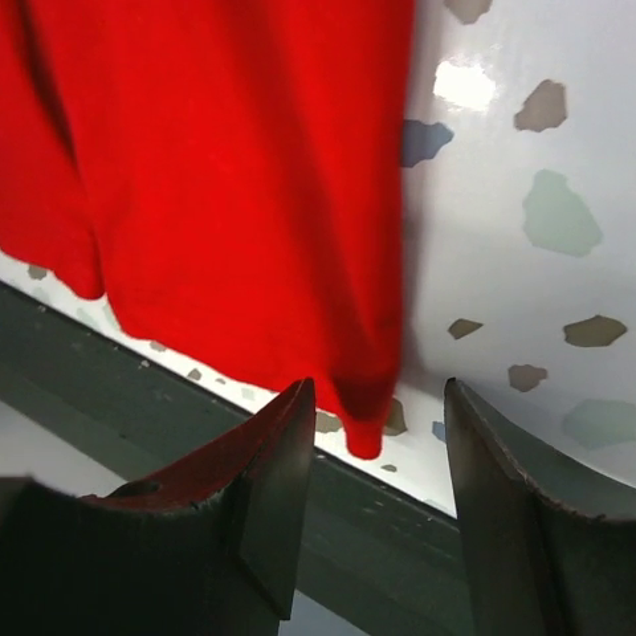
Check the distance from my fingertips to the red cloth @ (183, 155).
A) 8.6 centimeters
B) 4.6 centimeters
A
